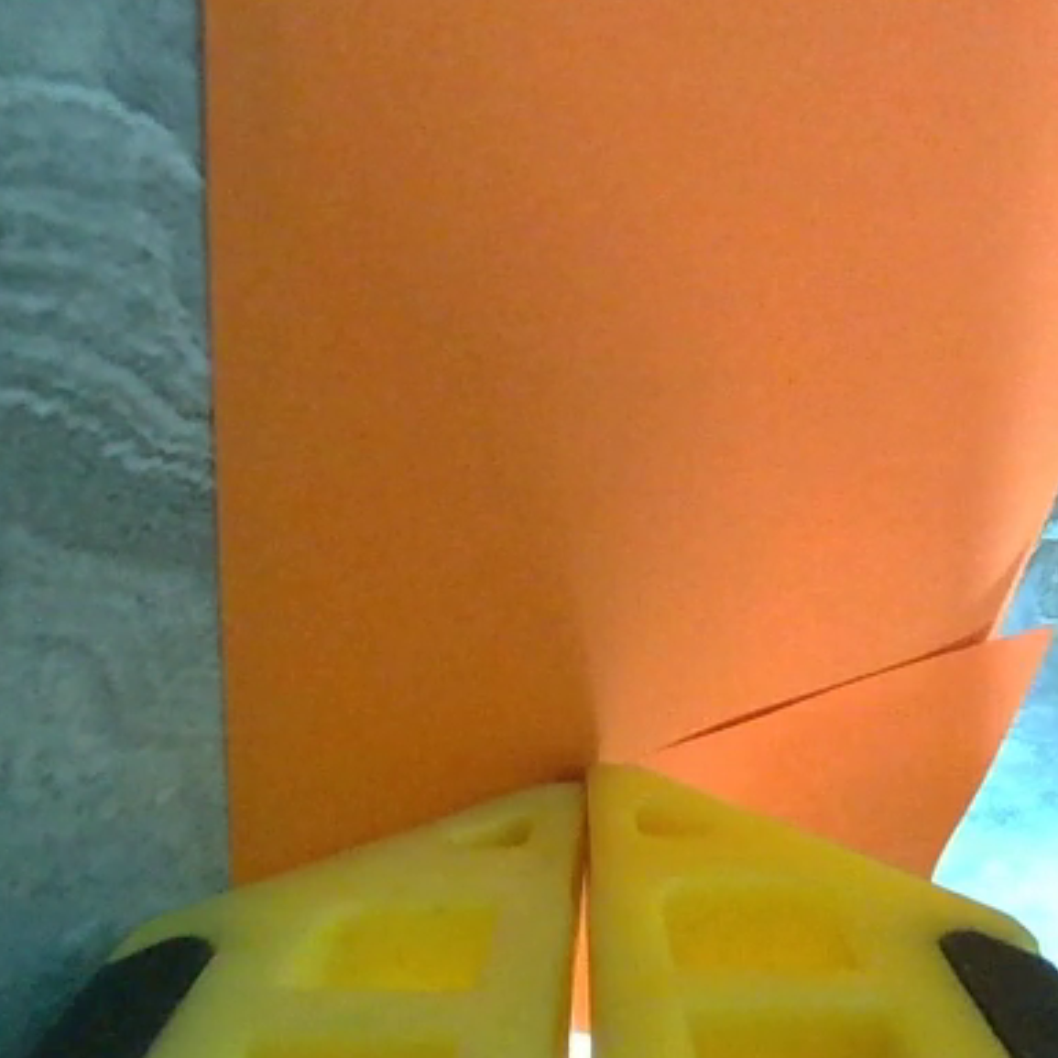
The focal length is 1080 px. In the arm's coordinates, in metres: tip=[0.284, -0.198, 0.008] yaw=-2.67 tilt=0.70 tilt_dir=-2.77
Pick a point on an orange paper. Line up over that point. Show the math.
Orange paper: at (702, 259)
Where the gripper would land: (564, 827)
Offset right in the picture ≈ 0.005 m
Offset up in the picture ≈ 0.052 m
Picture right, in the arm's axes = (cos(yaw), sin(yaw)) = (cos(-2.67), sin(-2.67)) = (-0.891, -0.454)
Picture up, in the arm's axes = (-sin(yaw), cos(yaw)) = (0.454, -0.891)
Move = offset right · picture right + offset up · picture up = 0.005 · (-0.891, -0.454) + 0.052 · (0.454, -0.891) = (0.019, -0.049) m
Target = tip + move = (0.284, -0.198) + (0.019, -0.049) = (0.303, -0.247) m
Length of the move = √(0.019² + (-0.049)²) = 0.053 m
Lined up to begin with (within 0.02 m)? 0.053 ≥ 0.02, so no
